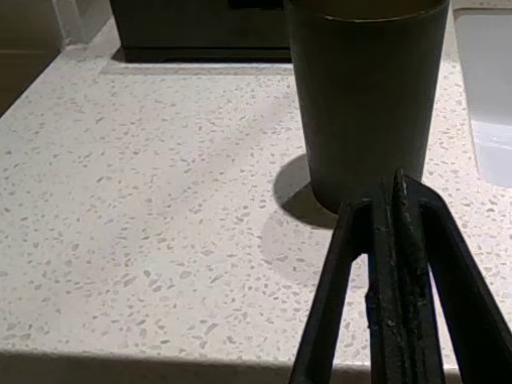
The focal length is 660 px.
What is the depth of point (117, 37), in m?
0.55
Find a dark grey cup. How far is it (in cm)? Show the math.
Position in the image: (366, 78)
Edge pixels: (298, 94), (438, 73)
Apparent size = sqrt((438 - 298)**2 + (94 - 73)**2) = 142 px
True size ~ 6.8 cm
Distance from the camera = focal length * true size / apparent size = 660 * 6.8 / 142 = 31.6 cm
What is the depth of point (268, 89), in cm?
47.1
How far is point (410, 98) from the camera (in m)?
0.31
